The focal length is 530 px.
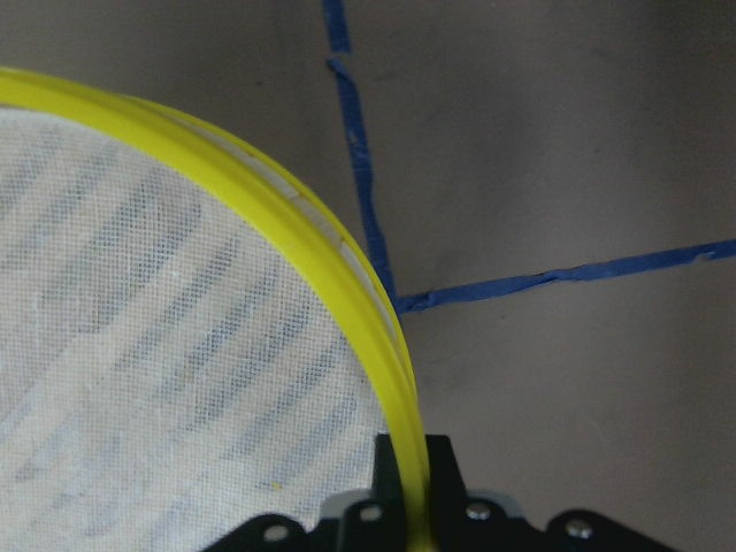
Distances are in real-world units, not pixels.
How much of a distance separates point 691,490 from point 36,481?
35.6 centimetres

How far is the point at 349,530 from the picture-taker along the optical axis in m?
0.11

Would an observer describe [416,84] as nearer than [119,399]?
No

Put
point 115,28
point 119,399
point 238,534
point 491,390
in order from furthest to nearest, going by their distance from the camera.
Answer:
point 491,390 > point 115,28 > point 119,399 > point 238,534

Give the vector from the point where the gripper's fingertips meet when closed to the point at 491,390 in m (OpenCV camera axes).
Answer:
(0.059, 0.009, 0.151)

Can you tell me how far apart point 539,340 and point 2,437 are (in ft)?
0.83

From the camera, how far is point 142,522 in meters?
0.17

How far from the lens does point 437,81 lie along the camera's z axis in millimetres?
269

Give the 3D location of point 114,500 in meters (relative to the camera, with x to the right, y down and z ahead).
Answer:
(-0.080, 0.070, 0.166)

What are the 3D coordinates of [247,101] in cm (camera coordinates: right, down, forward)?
(-6.1, -8.7, 26.8)

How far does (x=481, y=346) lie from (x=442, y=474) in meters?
0.18

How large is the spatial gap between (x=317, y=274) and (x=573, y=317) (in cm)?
22.6

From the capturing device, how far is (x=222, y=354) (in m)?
0.15

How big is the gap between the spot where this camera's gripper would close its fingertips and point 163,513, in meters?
0.08

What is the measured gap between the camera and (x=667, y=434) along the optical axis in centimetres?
32.3

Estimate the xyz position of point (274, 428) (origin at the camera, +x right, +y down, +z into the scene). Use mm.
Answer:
(-28, 45, 158)

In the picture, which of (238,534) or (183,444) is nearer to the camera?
(238,534)

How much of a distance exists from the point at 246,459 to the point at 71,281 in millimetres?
72

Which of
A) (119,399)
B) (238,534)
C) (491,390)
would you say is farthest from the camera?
(491,390)

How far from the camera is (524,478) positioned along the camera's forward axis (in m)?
0.33

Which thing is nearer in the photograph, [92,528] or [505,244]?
[92,528]

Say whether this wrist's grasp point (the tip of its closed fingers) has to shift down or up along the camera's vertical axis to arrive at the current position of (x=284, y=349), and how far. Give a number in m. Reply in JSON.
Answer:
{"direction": "up", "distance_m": 0.037}

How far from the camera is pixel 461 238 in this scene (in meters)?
0.29

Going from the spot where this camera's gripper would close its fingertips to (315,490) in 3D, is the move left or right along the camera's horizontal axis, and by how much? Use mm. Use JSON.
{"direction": "left", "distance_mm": 28}

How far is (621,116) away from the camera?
27.7 centimetres

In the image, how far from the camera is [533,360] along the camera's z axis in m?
0.31

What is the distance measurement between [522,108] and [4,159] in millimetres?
227
